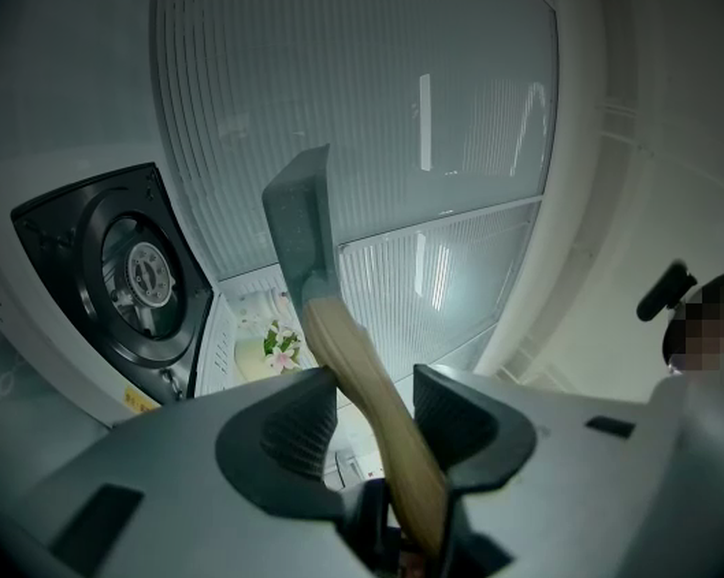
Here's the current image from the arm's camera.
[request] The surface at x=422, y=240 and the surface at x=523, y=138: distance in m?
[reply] Somewhere around 0.697 m.
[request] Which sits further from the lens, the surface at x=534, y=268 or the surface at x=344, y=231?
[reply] The more distant is the surface at x=534, y=268.
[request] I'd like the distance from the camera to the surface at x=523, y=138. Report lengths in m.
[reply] 0.612 m.
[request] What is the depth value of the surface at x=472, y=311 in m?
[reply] The camera is 1.246 m from the surface at x=472, y=311.
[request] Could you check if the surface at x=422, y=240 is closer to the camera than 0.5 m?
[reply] no
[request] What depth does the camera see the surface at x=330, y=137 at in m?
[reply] 0.425 m or so.
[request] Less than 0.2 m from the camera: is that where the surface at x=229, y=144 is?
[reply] no
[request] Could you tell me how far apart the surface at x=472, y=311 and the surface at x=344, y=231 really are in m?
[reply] Roughly 1.067 m in a straight line.
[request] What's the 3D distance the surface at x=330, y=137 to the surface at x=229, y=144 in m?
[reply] That's roughly 0.240 m.
